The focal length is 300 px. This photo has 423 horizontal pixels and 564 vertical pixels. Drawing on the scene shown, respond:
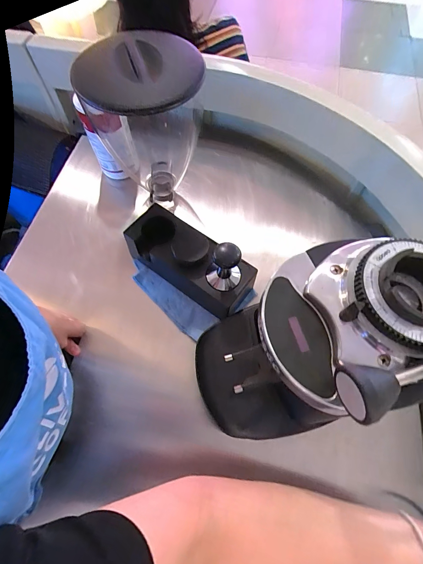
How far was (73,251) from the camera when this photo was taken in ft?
2.11

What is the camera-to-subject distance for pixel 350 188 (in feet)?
2.39

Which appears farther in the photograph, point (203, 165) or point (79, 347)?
point (203, 165)

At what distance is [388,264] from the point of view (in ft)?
0.90

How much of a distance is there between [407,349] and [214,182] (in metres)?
0.56

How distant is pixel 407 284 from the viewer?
0.31 meters

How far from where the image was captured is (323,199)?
762mm

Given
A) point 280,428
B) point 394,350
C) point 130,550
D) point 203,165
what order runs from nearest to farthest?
point 130,550 → point 394,350 → point 280,428 → point 203,165

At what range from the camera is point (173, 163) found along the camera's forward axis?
0.68 m

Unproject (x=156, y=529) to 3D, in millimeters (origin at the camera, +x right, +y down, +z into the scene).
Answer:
(-45, 201, 245)

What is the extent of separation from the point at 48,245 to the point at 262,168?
53.5 cm

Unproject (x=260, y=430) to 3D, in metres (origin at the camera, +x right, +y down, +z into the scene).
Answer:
(0.072, 0.218, 0.443)

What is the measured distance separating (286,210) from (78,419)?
723 millimetres

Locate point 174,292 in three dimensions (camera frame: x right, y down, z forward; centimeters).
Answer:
(-7.2, 2.1, 58.5)

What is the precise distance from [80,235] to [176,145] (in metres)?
0.29

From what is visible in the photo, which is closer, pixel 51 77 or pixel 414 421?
pixel 414 421

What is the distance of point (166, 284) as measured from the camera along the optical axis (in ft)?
1.94

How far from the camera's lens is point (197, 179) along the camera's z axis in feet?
2.34

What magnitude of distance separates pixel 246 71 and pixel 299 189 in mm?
290

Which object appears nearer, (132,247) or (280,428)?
(280,428)

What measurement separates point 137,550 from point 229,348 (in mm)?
277

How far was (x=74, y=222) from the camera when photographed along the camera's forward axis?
0.70 metres

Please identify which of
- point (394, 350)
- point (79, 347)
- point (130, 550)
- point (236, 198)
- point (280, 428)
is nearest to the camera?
point (130, 550)
